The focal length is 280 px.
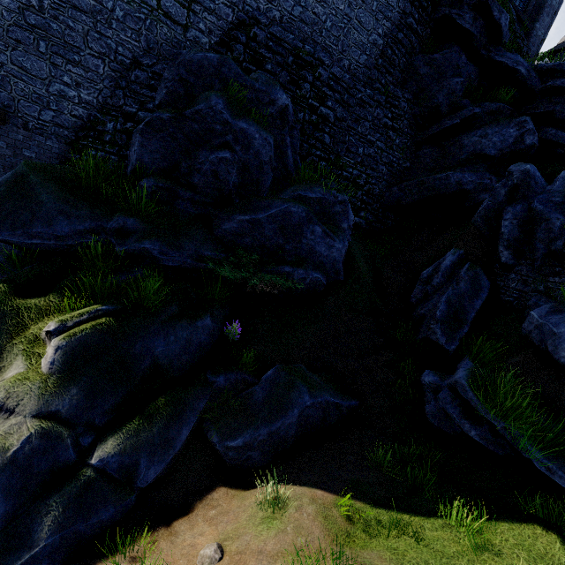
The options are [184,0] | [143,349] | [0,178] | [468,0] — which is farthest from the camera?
[468,0]

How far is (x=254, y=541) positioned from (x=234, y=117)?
31.2ft

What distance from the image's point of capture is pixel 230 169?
826cm

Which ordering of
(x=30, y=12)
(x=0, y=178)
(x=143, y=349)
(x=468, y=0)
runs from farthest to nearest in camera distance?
(x=468, y=0) > (x=30, y=12) > (x=0, y=178) > (x=143, y=349)

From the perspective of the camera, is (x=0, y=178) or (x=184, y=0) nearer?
(x=0, y=178)

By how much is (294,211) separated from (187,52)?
589cm

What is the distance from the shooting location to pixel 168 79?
867cm

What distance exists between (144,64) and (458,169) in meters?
13.6

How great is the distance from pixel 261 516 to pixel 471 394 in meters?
4.36

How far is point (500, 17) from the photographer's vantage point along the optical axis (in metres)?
12.8

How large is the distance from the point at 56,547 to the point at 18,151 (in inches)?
440

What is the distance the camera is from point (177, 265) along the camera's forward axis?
7219 millimetres

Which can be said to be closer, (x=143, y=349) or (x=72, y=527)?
(x=72, y=527)

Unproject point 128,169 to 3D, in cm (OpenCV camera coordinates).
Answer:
(-481, -354, 881)

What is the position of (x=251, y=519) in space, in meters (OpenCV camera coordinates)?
(-0.49, 3.70, 4.41)

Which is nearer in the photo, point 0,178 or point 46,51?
point 0,178

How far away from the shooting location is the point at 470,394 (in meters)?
5.44

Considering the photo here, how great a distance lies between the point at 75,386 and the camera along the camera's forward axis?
4.68 meters

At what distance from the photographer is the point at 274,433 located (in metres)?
5.84

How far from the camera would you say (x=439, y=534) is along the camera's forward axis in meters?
4.33

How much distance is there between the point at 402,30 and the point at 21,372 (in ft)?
59.7

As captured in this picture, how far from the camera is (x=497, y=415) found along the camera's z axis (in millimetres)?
4941

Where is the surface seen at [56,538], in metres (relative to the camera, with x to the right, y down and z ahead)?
(-3.15, 3.58, 3.94)
